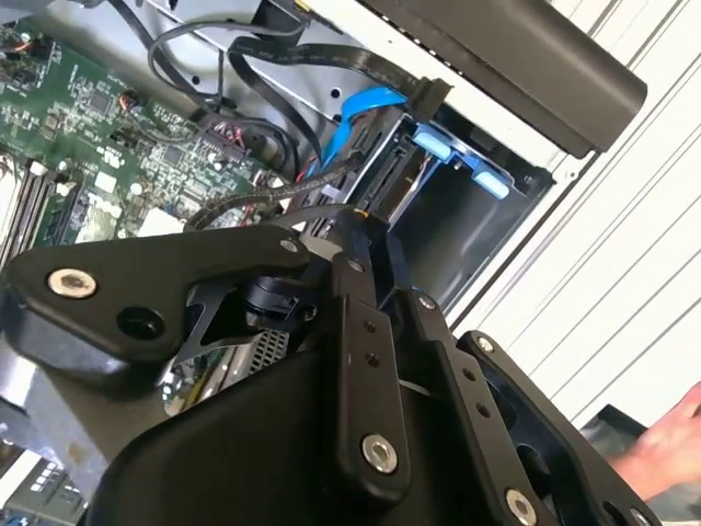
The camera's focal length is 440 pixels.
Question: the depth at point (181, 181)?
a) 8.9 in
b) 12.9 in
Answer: b)

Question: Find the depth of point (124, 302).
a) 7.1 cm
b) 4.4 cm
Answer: a)

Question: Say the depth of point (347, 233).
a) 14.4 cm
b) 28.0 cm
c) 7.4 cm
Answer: a)

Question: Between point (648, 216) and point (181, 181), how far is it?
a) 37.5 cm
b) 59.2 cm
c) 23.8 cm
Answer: a)

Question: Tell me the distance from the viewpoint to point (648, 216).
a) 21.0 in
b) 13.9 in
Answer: b)

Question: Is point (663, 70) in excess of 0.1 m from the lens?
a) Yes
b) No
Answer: a)

